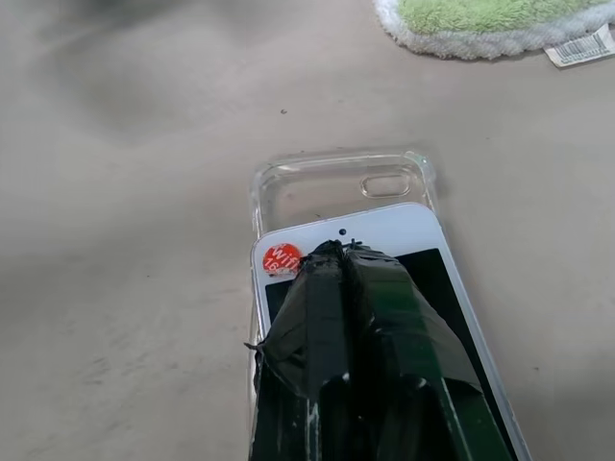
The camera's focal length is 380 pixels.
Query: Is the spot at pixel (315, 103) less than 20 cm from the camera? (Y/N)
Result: Y
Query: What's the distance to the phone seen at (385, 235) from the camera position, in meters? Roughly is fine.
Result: The depth is 0.11 m.
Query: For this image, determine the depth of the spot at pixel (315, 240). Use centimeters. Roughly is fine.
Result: The depth is 11 cm.
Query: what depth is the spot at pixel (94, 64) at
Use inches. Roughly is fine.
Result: The depth is 6 in.
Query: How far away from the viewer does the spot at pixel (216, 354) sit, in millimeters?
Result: Around 107 mm.
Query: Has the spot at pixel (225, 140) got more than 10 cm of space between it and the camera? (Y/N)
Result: Y
